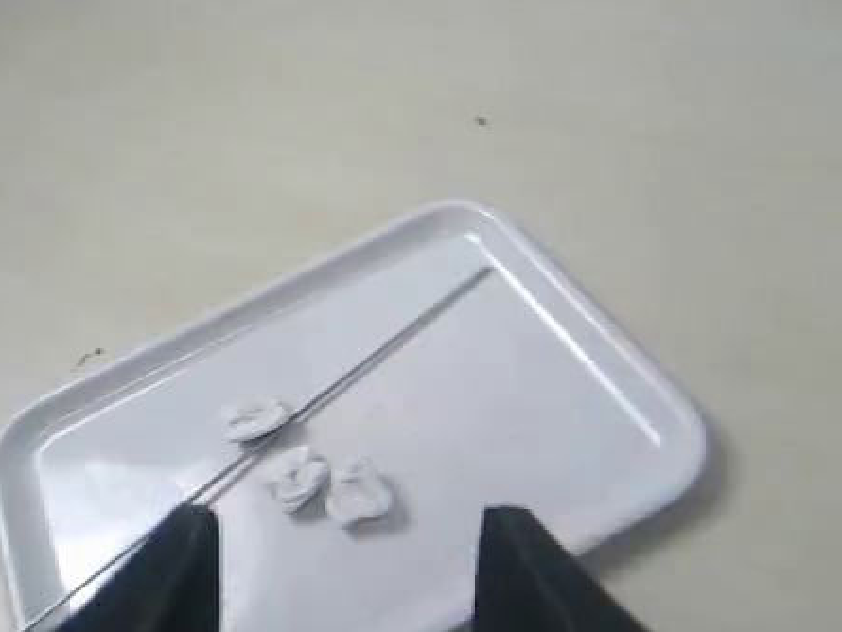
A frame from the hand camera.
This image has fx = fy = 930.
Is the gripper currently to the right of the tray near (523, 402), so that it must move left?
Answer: no
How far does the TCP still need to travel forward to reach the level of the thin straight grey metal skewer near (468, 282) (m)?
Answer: That'd be 0.308 m.
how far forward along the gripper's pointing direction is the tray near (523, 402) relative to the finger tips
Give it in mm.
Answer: 242 mm more.
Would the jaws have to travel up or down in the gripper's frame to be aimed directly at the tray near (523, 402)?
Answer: Shift down.
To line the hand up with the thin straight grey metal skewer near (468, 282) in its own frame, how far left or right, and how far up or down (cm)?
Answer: It's 5.7 cm right and 6.0 cm down.
